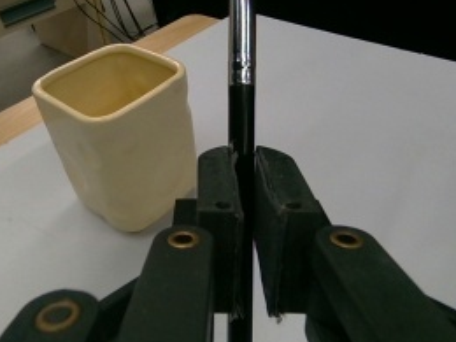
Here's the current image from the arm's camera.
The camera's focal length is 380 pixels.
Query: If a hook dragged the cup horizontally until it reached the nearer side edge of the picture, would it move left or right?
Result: left
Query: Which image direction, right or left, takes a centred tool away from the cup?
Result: right
